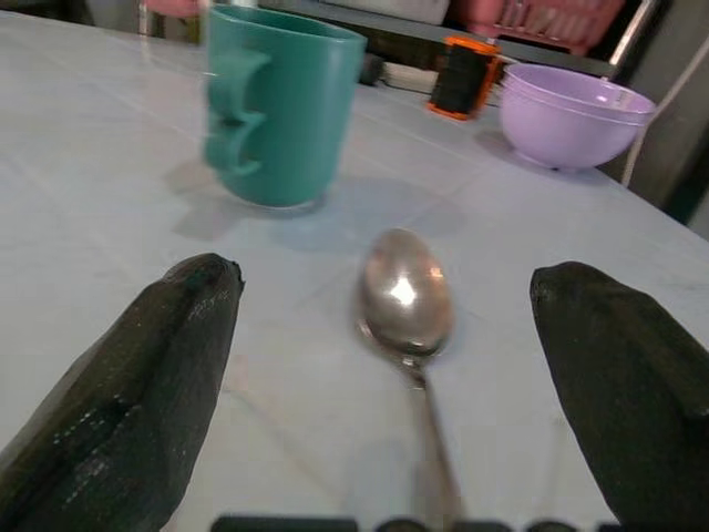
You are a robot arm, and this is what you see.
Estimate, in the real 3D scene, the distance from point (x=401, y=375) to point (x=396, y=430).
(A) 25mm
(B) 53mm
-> (A) 25mm
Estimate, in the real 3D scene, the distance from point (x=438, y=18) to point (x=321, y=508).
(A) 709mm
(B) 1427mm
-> (A) 709mm
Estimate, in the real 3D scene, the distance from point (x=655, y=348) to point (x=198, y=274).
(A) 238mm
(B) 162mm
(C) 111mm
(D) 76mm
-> (D) 76mm
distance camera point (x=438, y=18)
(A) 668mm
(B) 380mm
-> (A) 668mm
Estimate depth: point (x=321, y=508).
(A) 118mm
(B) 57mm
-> (A) 118mm
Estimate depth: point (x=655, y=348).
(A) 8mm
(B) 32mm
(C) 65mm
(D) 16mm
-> (C) 65mm
